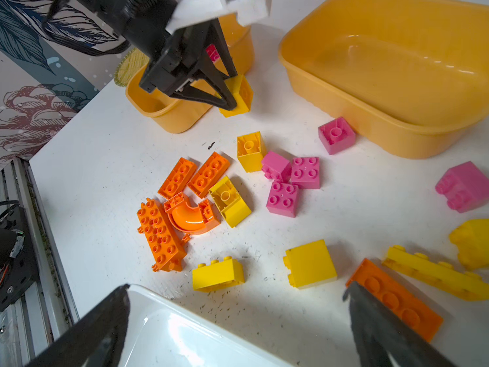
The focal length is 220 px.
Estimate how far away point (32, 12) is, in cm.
51.0
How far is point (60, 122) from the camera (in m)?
0.64
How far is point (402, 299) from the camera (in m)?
0.19
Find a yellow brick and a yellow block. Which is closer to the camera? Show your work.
Yellow brick: at (307, 260), depth ≈ 20.6 cm
Yellow block: at (479, 243), depth ≈ 17.0 cm
Compare the depths: 17.0 < 20.6
Answer: yellow block
